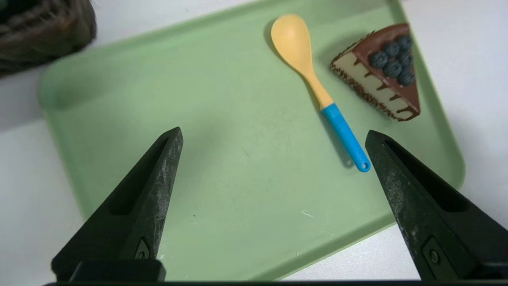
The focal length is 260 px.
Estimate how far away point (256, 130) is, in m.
0.263
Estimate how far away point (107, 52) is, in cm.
24.4
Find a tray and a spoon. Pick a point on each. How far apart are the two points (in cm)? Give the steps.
Tray: pixel (119, 119), depth ≈ 24.6 cm
Spoon: pixel (318, 87), depth ≈ 26.6 cm
Gap across the image ≈ 20.0 cm
Depth gap = 26.6 - 24.6 = 2.0 cm
Straight-line distance = √(gap across the image² + depth gap²) = √(20.0² + 2.0²) = 20.1 cm
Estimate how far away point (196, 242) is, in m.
0.248
